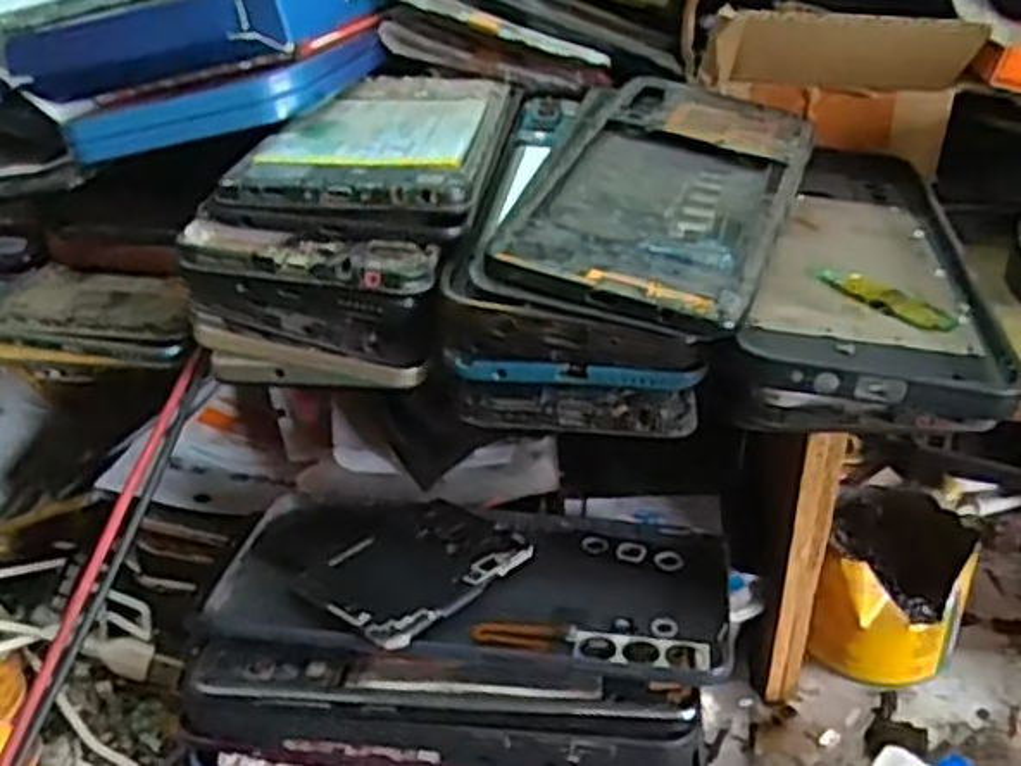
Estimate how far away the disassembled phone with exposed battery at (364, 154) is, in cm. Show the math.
Edge pixels: (223, 174), (484, 181)
Physical size ≈ 8.7 cm
Size in pixels = √((484 - 223)² + (181 - 174)²) = 261 px
Focal length ≈ 1040 px
Depth = focal length · physical size / size in pixels = 1040 · 8.7 / 261 = 34.7 cm
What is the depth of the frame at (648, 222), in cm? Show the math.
Edge pixels: (511, 205), (761, 279)
Physical size ≈ 8.5 cm
Size in pixels = √((761 - 511)² + (279 - 205)²) = 261 px
Depth = focal length · physical size / size in pixels = 1040 · 8.5 / 261 = 33.9 cm
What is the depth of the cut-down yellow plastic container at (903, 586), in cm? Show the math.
Edge pixels: (917, 489), (870, 685)
Physical size ≈ 8.1 cm
Size in pixels = √((917 - 870)² + (685 - 489)²) = 202 px
Depth = focal length · physical size / size in pixels = 1040 · 8.1 / 202 = 41.7 cm
